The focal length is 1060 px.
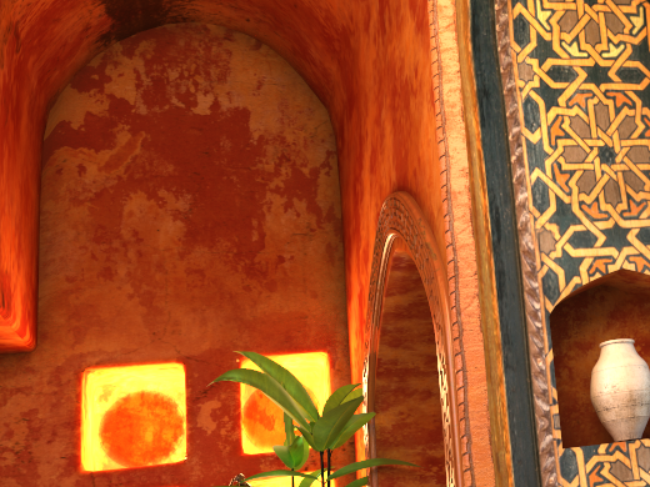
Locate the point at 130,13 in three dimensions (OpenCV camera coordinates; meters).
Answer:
(-1.36, -1.69, 8.55)

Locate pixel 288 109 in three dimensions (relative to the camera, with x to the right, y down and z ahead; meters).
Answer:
(-0.27, -1.05, 8.81)

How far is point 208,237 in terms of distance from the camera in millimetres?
8478

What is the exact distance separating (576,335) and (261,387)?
294cm

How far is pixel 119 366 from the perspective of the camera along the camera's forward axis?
8.21 metres

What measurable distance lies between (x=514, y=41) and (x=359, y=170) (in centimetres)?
320

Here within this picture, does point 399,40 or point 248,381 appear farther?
point 248,381

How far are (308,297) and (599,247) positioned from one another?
4538mm

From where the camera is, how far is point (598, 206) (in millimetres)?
4070

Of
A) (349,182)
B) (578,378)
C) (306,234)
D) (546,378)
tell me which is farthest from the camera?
(306,234)

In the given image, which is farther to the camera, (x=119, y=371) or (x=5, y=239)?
(x=119, y=371)

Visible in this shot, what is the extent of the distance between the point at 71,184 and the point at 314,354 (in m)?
2.11

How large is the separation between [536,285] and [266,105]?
16.9 feet

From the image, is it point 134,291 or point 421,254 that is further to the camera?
point 134,291

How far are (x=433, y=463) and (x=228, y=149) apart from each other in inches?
123

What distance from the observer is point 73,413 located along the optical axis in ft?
26.5

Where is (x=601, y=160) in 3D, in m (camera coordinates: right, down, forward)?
(1.07, -0.33, 4.12)

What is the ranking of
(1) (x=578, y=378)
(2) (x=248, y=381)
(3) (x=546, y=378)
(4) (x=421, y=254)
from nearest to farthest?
(3) (x=546, y=378) < (1) (x=578, y=378) < (4) (x=421, y=254) < (2) (x=248, y=381)

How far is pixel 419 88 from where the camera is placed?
16.5ft

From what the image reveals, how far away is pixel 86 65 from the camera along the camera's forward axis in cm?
878

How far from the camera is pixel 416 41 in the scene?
5.08m

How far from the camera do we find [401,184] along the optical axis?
5611mm

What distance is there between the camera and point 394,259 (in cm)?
604
